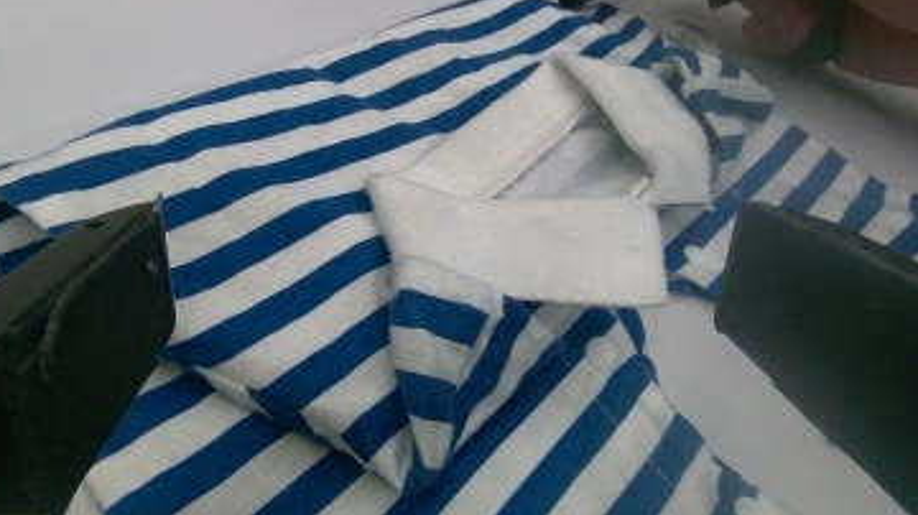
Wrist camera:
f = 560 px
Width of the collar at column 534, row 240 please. Something like 4.3 in.
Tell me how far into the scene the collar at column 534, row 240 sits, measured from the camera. The depth is 6.8 in.
